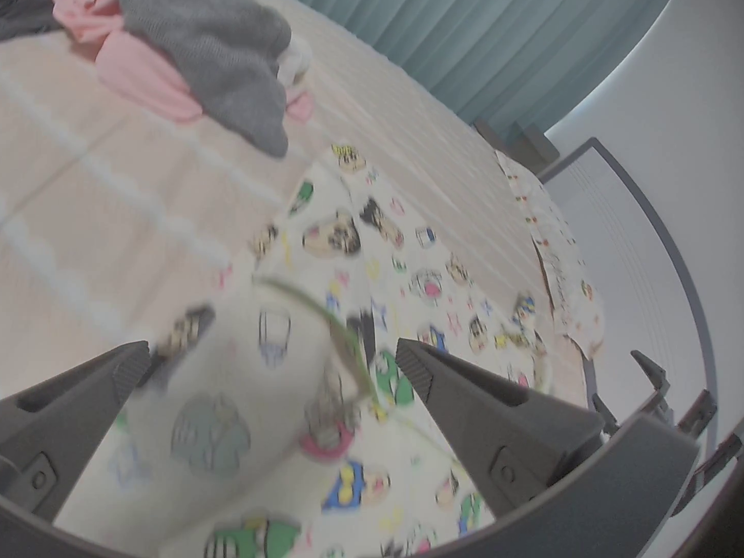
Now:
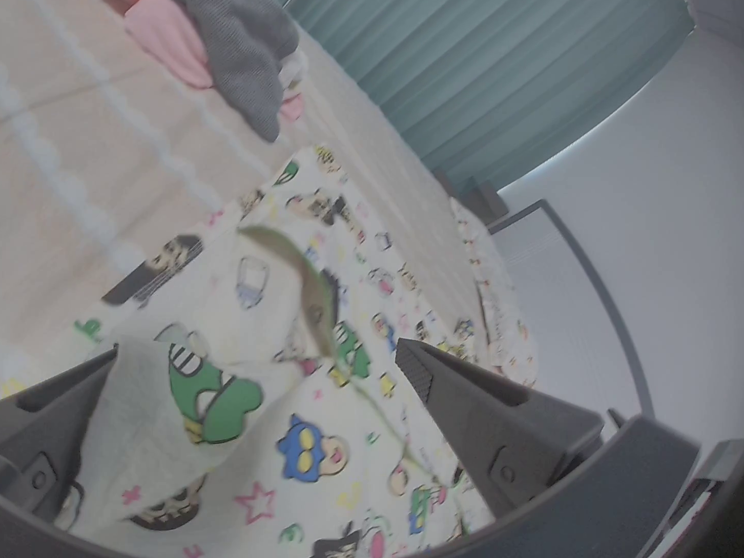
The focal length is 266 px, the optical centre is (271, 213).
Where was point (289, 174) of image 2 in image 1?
[303, 198]
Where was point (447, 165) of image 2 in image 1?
[486, 114]
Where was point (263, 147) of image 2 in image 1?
[272, 167]
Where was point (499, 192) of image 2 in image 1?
[546, 135]
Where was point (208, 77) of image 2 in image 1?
[196, 106]
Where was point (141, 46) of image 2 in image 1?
[119, 92]
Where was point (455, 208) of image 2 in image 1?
[502, 162]
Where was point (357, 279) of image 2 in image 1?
[397, 292]
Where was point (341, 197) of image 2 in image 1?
[370, 201]
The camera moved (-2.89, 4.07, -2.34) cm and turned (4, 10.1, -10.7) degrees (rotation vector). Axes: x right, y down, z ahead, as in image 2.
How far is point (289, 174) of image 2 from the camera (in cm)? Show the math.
Match in image 1: (303, 198)
Lens distortion: small
Without the rotation = (303, 198) rotated by (-4, -10.1, 10.7) degrees = (257, 218)
Parallax in y = 218 - 174 = 44 px
Pixels from centre = 218 - 213 = 5 px
Depth = (focal length * move down - pixels from centre * move ahead) / parallax = (266 * 4.07 - 5 * (-2.34)) / 44 = (1082.62 - (-11.7)) / 44 = 1094.32 / 44 = 24.9 cm
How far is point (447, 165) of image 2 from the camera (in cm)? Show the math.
Match in image 1: (486, 114)
Lens distortion: too large to triangulate
Depth by eye ~ 141.5 cm
